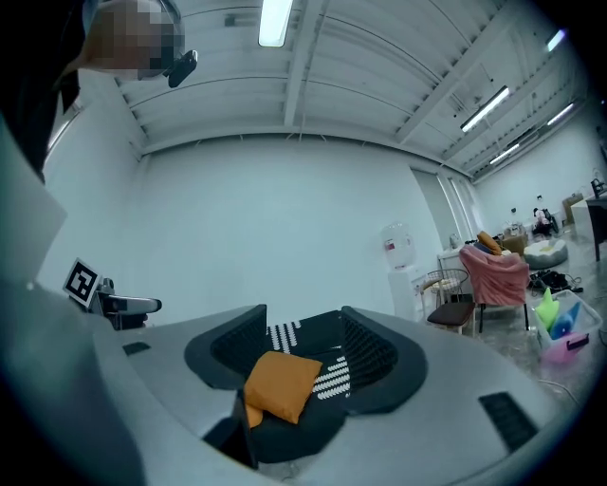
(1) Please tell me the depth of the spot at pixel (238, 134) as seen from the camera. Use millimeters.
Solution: 1320 mm
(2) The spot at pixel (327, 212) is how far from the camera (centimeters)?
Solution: 138.5 cm
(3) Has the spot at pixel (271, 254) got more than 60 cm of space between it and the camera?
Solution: yes
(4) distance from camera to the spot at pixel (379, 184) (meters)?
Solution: 1.672 m
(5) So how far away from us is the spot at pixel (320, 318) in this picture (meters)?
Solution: 1.061 m
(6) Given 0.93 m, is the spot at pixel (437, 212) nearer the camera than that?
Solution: no
